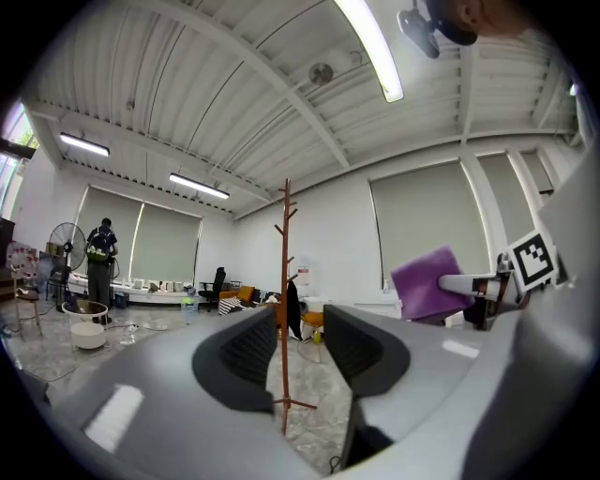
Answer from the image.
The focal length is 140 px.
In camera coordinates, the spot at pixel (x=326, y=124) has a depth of 1.5m.
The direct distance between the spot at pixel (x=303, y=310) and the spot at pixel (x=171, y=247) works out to 3.6m.
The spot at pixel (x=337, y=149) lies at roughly 1.7m from the camera.
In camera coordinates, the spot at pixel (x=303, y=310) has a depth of 1.6m.
